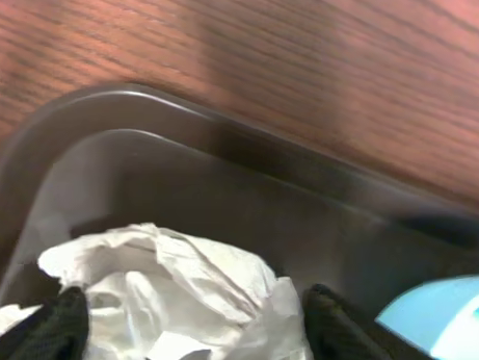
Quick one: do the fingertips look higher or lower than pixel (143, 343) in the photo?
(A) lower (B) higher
B
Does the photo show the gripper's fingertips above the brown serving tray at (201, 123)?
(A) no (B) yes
A
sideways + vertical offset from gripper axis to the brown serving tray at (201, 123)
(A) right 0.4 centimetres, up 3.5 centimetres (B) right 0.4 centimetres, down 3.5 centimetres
A
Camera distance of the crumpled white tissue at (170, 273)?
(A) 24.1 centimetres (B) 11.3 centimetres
B
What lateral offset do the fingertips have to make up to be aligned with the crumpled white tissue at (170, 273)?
Left 0.6 centimetres.
